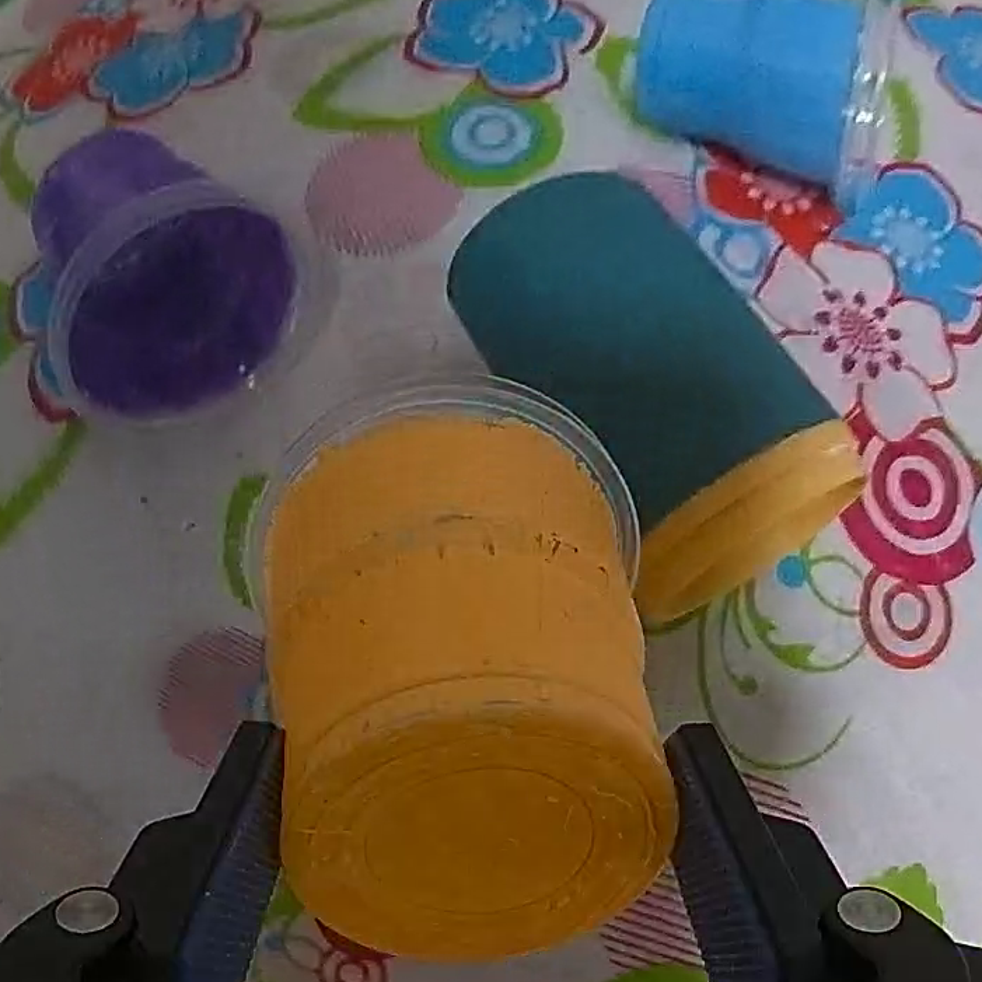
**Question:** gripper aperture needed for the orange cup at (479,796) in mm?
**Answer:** 53 mm

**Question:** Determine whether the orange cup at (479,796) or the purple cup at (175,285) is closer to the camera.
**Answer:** The orange cup

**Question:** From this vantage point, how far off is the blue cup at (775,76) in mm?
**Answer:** 226 mm

